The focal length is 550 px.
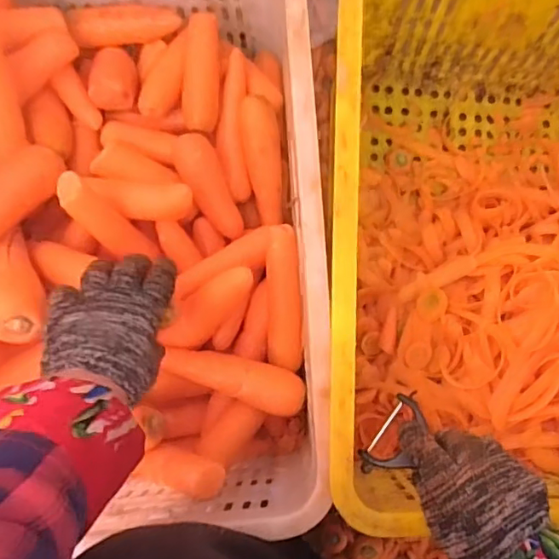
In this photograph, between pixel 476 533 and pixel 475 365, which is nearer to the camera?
pixel 476 533

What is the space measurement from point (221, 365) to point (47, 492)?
0.278 m

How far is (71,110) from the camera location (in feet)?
2.079

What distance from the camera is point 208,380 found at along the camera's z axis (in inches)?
21.95

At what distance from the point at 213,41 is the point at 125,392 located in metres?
0.375

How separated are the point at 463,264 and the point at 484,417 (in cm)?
17.2

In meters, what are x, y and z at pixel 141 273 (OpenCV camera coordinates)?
(-0.115, 0.000, 0.507)

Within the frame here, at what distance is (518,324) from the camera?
552 millimetres

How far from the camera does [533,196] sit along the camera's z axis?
2.279ft

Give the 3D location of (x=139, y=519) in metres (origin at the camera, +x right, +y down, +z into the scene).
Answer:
(-0.115, 0.202, 0.455)

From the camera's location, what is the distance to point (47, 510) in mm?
284

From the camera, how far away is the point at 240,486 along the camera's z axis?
521 mm

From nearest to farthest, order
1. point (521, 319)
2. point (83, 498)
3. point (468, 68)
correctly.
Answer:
1. point (83, 498)
2. point (521, 319)
3. point (468, 68)

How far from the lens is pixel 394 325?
0.620 metres

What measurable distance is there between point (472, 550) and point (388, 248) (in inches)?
15.86

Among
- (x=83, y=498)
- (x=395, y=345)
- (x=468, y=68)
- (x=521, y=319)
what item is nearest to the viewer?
(x=83, y=498)

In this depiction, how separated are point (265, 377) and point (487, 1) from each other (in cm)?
45.1

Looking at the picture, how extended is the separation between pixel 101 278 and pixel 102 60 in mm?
251

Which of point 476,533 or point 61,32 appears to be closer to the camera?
point 476,533

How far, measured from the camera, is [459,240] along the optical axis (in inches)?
26.34

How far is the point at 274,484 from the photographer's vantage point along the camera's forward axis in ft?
1.682

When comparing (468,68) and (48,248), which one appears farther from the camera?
(468,68)

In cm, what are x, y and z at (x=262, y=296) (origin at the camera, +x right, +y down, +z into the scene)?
(-1.5, 2.3, 59.7)
